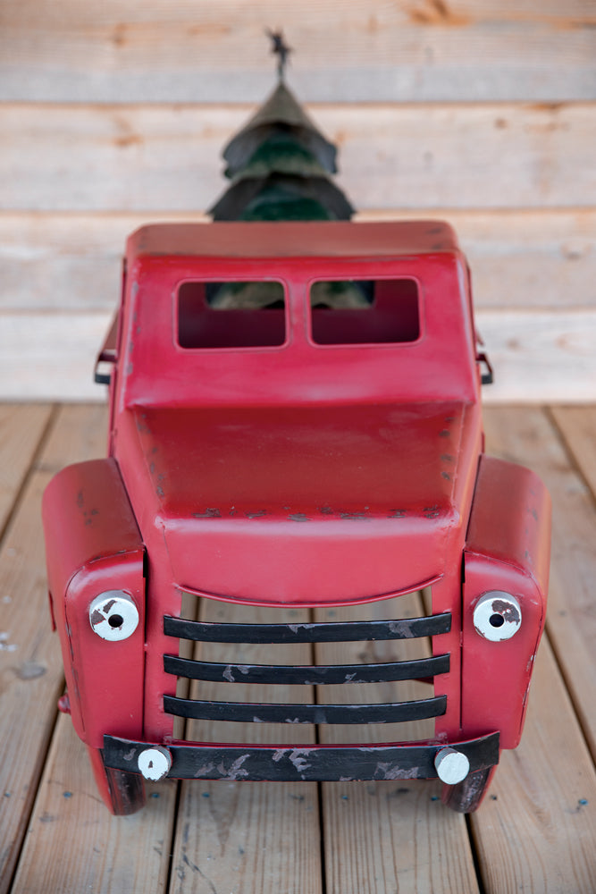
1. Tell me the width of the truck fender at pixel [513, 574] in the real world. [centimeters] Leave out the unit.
6.8
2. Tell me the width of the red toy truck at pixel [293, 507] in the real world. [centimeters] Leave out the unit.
42.4
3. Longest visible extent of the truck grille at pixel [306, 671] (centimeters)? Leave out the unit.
23.2
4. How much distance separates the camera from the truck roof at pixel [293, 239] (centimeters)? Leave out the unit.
132.4
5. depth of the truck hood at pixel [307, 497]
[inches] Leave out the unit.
43.0
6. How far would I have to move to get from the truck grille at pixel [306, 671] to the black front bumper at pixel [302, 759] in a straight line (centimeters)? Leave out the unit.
7.9
